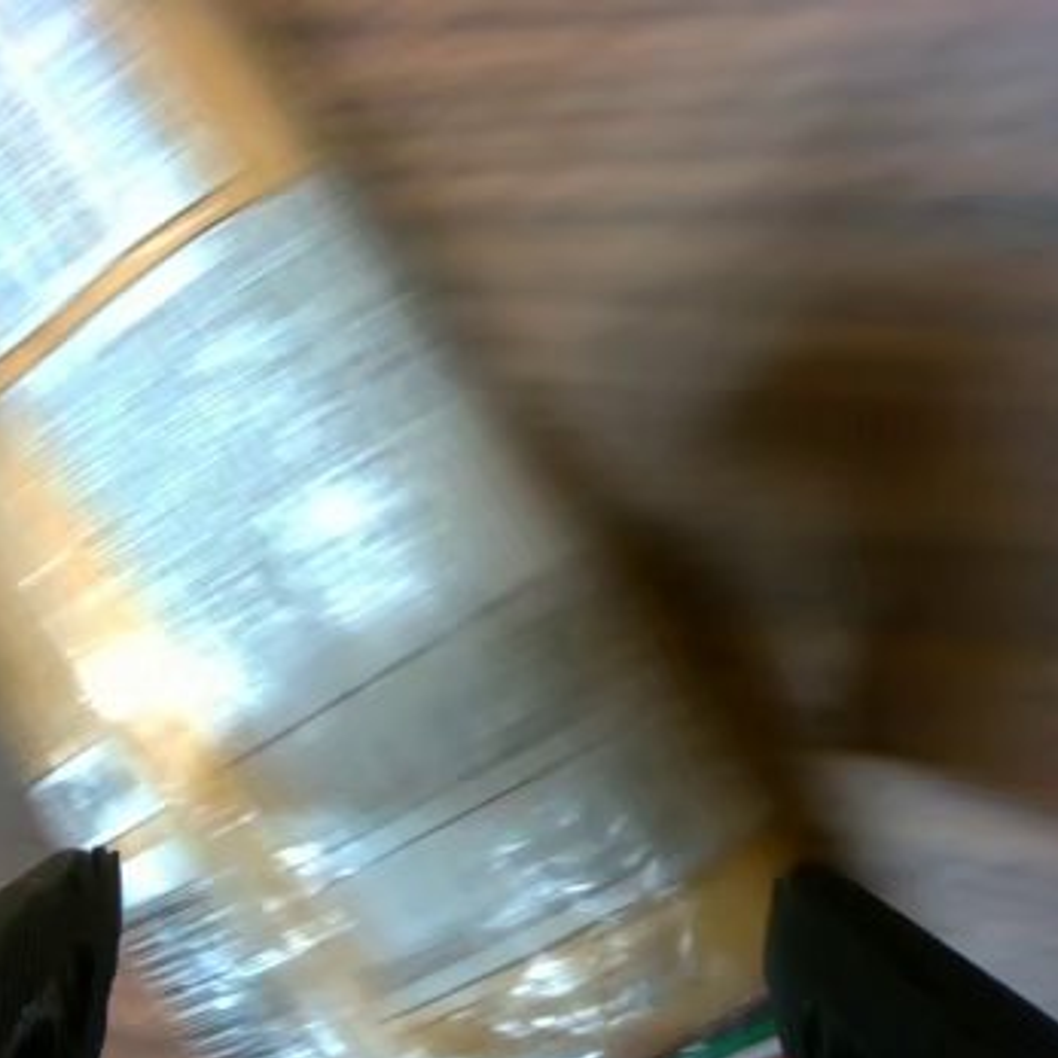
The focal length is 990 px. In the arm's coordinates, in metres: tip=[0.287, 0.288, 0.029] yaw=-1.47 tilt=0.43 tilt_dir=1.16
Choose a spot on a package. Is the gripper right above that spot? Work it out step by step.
Package: pixel (318, 666)
Where the gripper would land: (503, 828)
Gap right in the image ≈ -0.020 m
Gap up in the image ≈ 0.016 m
Image right, in the arm's axes = (cos(yaw), sin(yaw)) = (cos(-1.47), sin(-1.47)) = (0.101, -0.995)
Image up, in the arm's axes = (-sin(yaw), cos(yaw)) = (0.995, 0.101)
Move = gap right × image right + gap up × image up = -0.020 × (0.101, -0.995) + 0.016 × (0.995, 0.101) = (0.014, 0.022) m
Goal = tip + move = (0.287, 0.288) + (0.014, 0.022) = (0.301, 0.310) m
Distance to move = √(0.014² + 0.022²) = 0.026 m
Lined up (within 0.02 m)? 0.026 ≥ 0.02, so no
